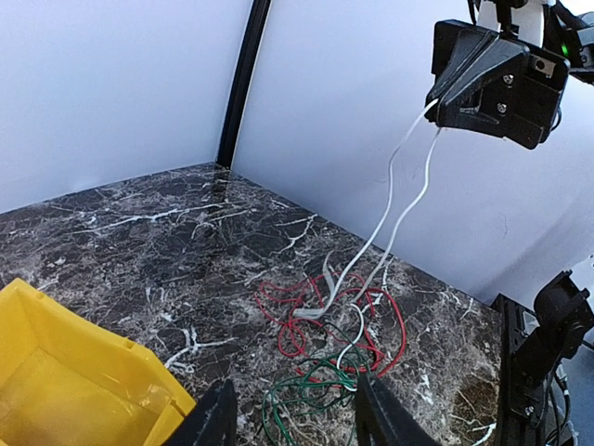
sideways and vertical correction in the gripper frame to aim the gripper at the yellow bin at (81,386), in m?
left: 0.181 meters, then down: 0.123 meters

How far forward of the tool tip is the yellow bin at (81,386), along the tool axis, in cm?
~7.0 centimeters

